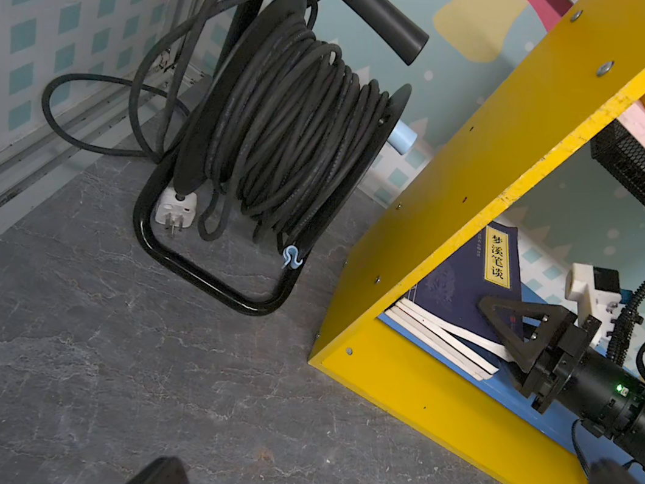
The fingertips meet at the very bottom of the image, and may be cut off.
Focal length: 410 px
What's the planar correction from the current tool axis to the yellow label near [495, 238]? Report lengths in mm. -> Right 134 millimeters and down 115 millimeters
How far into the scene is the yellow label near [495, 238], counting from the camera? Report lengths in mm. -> 479 millimeters
